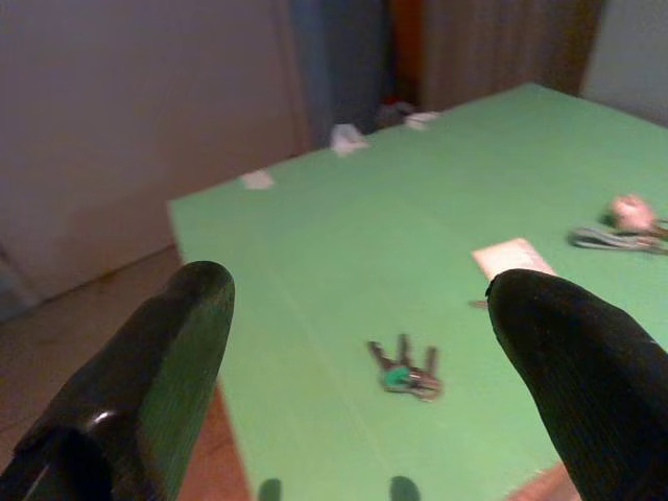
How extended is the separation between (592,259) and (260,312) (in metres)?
0.30

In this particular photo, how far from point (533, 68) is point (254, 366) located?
79.3 centimetres

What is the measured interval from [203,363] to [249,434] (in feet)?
0.78

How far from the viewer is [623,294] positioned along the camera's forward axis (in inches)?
13.62

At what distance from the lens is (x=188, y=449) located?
0.08m

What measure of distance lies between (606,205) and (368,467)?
35.8 cm

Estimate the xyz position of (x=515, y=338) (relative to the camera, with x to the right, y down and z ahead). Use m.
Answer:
(0.038, 0.018, 0.090)

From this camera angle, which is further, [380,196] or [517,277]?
[380,196]

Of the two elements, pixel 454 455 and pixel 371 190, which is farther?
pixel 371 190

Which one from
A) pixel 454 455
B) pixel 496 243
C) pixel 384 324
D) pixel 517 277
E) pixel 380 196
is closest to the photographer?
pixel 517 277

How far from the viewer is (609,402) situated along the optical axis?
64 millimetres

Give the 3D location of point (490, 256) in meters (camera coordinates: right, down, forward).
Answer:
(0.143, 0.000, 0.394)

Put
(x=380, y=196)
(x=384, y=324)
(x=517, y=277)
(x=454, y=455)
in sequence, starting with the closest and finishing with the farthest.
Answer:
(x=517, y=277), (x=454, y=455), (x=384, y=324), (x=380, y=196)

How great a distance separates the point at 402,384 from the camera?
30.1 centimetres

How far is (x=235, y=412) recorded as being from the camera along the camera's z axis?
0.31m

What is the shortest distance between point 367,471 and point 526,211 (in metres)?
0.31

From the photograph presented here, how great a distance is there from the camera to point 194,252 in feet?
1.48

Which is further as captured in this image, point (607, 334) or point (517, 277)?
point (517, 277)

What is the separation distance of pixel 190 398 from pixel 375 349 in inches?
10.52

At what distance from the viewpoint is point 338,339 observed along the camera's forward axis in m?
0.34

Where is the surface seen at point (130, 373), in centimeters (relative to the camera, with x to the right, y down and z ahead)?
(-3.0, 1.7, 6.1)

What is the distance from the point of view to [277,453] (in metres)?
0.28

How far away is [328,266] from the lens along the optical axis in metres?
0.41
